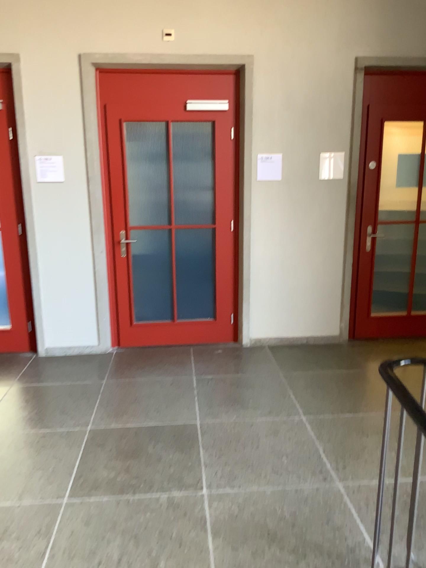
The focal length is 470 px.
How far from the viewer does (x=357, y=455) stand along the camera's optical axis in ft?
8.72

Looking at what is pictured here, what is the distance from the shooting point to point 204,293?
14.1 feet

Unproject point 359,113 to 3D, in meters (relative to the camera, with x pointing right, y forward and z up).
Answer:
(1.27, 4.05, 1.41)

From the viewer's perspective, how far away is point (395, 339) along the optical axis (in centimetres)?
450

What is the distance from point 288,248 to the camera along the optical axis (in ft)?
13.8

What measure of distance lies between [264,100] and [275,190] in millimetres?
750

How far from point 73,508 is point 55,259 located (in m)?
2.29

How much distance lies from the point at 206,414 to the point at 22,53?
3069mm

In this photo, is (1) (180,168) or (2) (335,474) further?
(1) (180,168)

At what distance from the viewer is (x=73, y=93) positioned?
3754 millimetres

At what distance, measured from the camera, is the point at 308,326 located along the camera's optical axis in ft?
14.4

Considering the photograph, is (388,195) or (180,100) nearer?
(180,100)

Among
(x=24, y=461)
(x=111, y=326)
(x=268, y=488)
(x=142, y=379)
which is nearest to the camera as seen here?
(x=268, y=488)

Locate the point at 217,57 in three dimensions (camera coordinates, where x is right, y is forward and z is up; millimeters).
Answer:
(43, 3781, 1764)

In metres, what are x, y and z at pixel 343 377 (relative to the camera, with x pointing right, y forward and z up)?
(1.03, 3.67, -0.77)

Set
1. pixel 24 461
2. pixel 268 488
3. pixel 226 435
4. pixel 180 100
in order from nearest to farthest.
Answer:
pixel 268 488
pixel 24 461
pixel 226 435
pixel 180 100

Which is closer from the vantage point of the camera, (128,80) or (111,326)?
(128,80)

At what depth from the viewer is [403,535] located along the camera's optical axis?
144 centimetres

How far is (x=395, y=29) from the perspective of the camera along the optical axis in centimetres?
388

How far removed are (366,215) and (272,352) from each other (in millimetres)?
1496

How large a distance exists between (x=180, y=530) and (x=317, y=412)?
1341mm

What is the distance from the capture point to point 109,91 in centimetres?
385

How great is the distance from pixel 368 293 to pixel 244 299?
1224 mm
